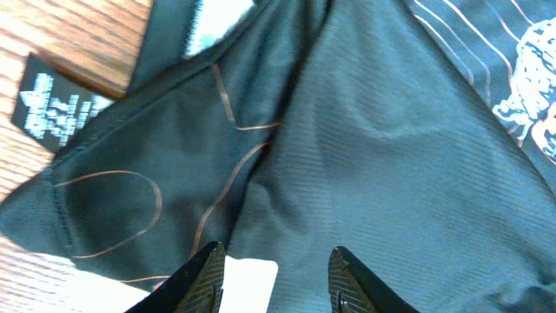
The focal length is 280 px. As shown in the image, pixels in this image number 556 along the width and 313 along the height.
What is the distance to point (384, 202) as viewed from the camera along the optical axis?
0.141 m

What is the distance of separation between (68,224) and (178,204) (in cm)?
4.1

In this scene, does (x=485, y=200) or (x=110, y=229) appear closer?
(x=110, y=229)

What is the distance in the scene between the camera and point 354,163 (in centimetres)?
13.4

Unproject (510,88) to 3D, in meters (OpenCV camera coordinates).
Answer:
(0.115, -0.034, 0.138)

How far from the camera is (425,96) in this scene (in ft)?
0.436

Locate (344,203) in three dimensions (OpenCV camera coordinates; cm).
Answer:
(3.2, 2.2, 13.7)

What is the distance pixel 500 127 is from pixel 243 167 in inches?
5.19

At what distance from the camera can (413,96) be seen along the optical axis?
13.2 centimetres

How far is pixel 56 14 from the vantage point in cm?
10.2

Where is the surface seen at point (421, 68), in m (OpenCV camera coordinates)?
(0.066, -0.041, 0.130)

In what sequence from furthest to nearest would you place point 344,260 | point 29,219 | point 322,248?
point 322,248
point 29,219
point 344,260

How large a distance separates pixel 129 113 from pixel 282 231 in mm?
83

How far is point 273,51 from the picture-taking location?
117mm

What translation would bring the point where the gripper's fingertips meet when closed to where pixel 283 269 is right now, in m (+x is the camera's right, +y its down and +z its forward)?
(0.003, 0.022, 0.044)

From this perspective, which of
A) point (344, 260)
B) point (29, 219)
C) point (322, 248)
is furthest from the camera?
point (322, 248)

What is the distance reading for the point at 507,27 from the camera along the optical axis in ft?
0.434

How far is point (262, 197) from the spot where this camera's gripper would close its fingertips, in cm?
3.8

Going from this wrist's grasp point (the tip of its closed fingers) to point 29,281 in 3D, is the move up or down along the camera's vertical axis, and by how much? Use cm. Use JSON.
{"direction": "down", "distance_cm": 1.9}

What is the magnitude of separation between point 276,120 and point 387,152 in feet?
0.185

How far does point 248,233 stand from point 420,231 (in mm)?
90

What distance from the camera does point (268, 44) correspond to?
0.116 m

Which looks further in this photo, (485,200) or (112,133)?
(485,200)

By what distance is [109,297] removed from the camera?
0.415 feet

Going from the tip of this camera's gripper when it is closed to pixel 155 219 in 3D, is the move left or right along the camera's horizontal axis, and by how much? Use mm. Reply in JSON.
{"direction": "left", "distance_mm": 53}

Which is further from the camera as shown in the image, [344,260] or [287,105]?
[287,105]

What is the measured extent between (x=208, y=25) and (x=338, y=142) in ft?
0.241
